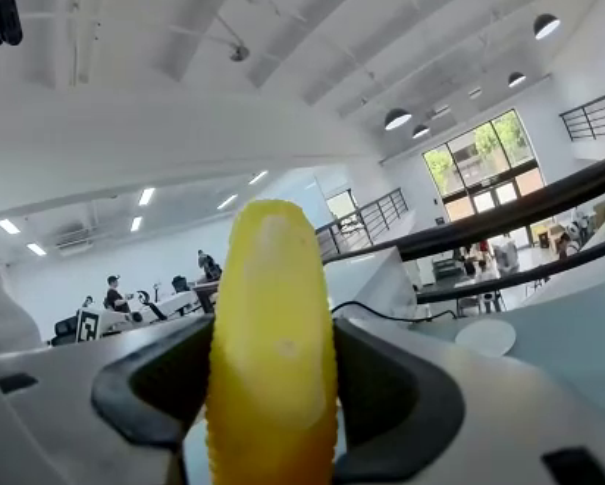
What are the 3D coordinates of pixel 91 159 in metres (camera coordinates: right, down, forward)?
(-1.877, -0.674, 1.379)

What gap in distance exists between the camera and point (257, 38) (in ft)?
6.953

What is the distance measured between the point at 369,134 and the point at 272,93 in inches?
144.07

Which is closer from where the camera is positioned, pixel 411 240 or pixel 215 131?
pixel 411 240

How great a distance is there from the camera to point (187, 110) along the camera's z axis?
2.139 m

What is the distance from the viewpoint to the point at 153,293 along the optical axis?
4729mm

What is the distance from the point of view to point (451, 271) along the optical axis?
5349mm

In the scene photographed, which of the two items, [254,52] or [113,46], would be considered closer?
[113,46]

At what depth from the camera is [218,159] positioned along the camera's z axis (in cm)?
235.7

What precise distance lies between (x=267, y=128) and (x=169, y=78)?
1.577 m

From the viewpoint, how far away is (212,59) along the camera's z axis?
2067 millimetres

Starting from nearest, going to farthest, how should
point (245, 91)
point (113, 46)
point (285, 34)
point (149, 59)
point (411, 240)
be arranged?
point (411, 240) → point (113, 46) → point (149, 59) → point (285, 34) → point (245, 91)

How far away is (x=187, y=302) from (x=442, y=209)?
716.1 centimetres

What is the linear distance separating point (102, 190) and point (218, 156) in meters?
1.324

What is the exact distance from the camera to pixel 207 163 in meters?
2.254

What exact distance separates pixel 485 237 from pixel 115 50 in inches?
122.07

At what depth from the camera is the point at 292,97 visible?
3706 mm

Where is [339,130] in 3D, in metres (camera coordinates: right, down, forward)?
(0.910, -2.552, 4.676)

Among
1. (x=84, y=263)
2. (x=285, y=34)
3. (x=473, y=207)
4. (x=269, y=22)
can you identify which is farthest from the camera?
(x=473, y=207)

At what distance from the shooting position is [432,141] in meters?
5.585

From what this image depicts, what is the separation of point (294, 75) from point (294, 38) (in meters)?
0.825

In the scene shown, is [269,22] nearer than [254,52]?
Yes

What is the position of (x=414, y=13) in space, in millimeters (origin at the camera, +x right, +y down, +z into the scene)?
(1981, -3569, 2297)
